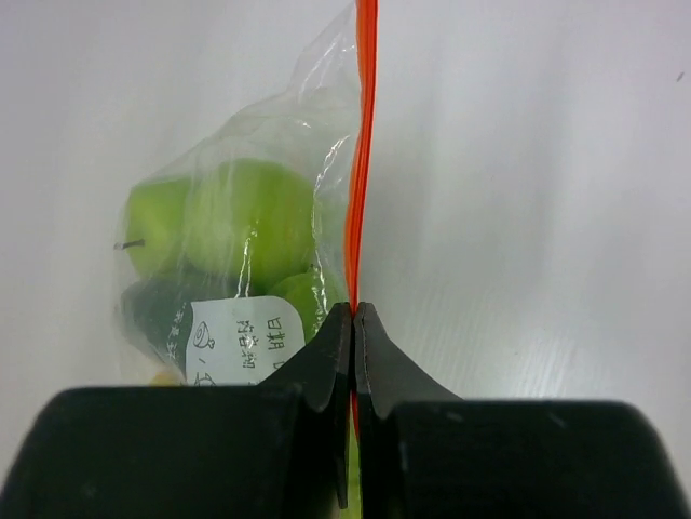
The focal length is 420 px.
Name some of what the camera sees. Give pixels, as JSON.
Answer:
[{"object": "orange-red zip strip", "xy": [362, 162]}]

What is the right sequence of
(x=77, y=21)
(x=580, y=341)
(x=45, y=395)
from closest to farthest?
(x=580, y=341) → (x=45, y=395) → (x=77, y=21)

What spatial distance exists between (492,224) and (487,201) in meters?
0.017

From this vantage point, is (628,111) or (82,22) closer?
(628,111)

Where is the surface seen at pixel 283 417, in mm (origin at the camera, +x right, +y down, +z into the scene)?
(-6, 13, 35)

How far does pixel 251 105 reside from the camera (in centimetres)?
34.1

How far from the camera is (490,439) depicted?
0.032m

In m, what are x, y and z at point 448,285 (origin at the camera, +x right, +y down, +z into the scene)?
(0.071, 0.018, 0.305)

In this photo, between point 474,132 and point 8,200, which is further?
point 8,200

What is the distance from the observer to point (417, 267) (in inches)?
12.19

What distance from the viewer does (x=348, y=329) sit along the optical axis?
0.388ft

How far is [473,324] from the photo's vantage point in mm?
300

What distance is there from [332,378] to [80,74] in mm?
416

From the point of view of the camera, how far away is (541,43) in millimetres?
308

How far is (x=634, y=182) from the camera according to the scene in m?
0.290

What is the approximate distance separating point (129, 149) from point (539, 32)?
340 millimetres

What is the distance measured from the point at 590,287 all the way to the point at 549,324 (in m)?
0.038

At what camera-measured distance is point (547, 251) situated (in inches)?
11.65
